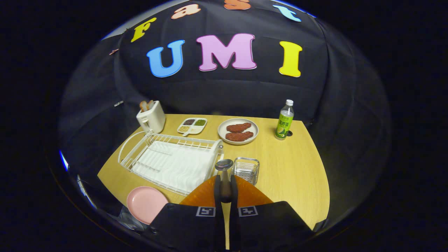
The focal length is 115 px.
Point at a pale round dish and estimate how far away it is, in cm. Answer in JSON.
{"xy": [238, 131], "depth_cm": 56.4}
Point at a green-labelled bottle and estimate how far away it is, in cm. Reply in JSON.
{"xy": [284, 120], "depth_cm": 43.8}
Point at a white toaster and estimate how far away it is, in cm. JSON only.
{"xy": [151, 116], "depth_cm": 52.0}
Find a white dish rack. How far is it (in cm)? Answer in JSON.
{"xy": [171, 159], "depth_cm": 42.9}
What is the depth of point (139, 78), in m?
0.651
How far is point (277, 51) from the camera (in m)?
0.465
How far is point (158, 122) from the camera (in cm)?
57.9
